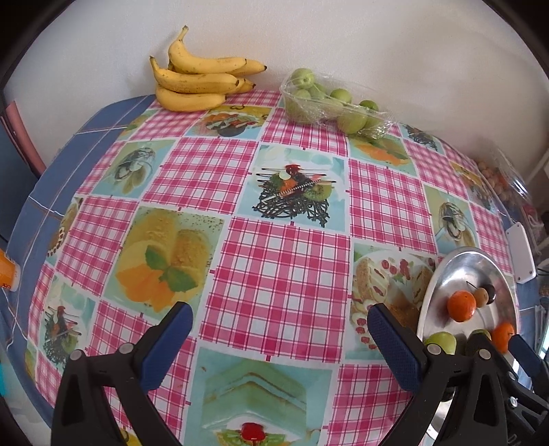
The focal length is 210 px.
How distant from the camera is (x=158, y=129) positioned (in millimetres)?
287

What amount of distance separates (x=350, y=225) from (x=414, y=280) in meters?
0.096

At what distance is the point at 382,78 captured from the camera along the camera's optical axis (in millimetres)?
285

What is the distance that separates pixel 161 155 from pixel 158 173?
1.48 inches

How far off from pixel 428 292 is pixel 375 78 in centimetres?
39.8

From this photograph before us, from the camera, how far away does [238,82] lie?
27.8 cm

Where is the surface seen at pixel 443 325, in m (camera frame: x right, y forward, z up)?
(0.184, 0.168, -0.093)

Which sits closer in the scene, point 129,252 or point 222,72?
point 129,252

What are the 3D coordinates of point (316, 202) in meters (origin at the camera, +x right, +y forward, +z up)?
(0.042, 0.229, 0.043)

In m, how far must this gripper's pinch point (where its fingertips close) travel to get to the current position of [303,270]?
0.066

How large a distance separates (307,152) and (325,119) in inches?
2.85

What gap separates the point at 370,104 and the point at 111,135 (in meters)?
0.512

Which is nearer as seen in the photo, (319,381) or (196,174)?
(319,381)

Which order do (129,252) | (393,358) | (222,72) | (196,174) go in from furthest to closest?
(222,72) > (196,174) > (129,252) > (393,358)

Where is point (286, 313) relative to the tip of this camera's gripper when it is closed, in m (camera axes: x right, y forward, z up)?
(0.007, 0.043, -0.027)

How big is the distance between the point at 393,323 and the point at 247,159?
0.241 m

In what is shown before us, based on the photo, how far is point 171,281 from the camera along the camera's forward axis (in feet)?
0.587

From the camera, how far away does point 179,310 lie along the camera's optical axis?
0.300 ft

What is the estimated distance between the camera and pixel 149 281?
176 mm

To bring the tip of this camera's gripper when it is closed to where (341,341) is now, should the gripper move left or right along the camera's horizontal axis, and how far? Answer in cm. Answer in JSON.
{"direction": "right", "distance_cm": 5.6}

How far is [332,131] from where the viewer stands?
0.973 feet

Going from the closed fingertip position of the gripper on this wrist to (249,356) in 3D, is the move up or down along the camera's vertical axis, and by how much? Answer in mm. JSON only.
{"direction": "down", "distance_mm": 60}

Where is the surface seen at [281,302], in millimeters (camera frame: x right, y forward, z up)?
(3, 178, -53)

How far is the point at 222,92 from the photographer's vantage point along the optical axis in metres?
0.290

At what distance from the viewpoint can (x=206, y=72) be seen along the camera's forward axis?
266 millimetres

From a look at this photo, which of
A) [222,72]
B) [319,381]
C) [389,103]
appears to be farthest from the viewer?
[389,103]

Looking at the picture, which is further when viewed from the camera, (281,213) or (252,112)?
(252,112)
